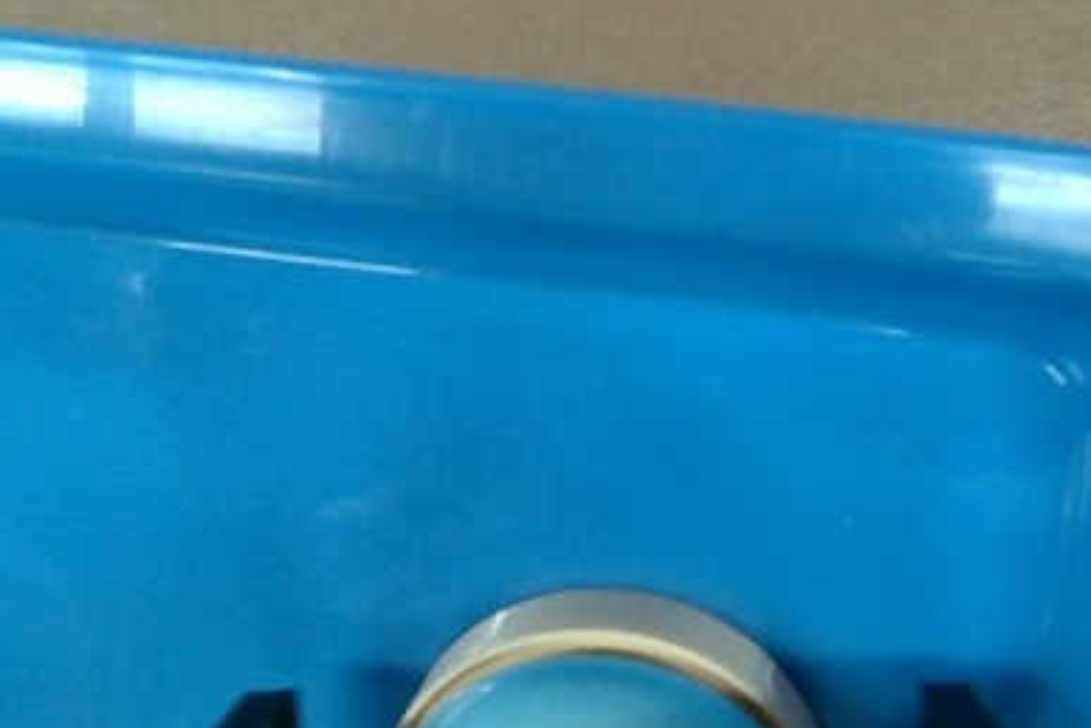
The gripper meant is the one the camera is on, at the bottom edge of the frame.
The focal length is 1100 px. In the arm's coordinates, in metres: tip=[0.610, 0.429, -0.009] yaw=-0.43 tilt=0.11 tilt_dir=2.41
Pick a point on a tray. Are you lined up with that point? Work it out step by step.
Tray: pixel (204, 376)
Where the gripper would land: (611, 709)
Error right in the image ≈ -0.056 m
Error up in the image ≈ 0.052 m
Image right, in the arm's axes = (cos(yaw), sin(yaw)) = (cos(-0.43), sin(-0.43)) = (0.909, -0.417)
Image up, in the arm's axes = (-sin(yaw), cos(yaw)) = (0.417, 0.909)
Move = error right * image right + error up * image up = -0.056 * (0.909, -0.417) + 0.052 * (0.417, 0.909) = (-0.029, 0.071) m
New position = tip + move = (0.610, 0.429) + (-0.029, 0.071) = (0.581, 0.500) m
Length of the move = sqrt((-0.029)^2 + 0.071^2) = 0.077 m
Lined up (within 0.02 m)? 0.077 >= 0.02, so no
